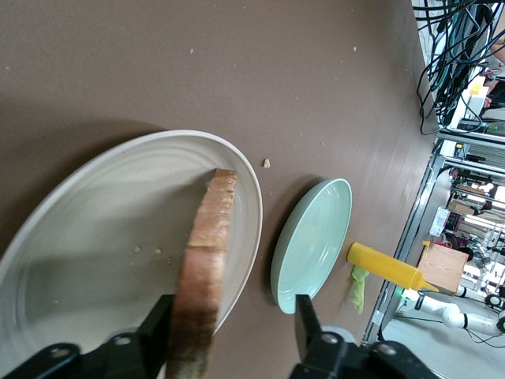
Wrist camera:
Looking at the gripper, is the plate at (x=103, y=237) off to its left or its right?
left

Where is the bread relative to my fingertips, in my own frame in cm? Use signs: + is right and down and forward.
-1.1, -2.7, -2.4

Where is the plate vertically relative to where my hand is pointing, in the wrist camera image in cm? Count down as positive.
-3.4

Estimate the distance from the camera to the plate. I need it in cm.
18.1

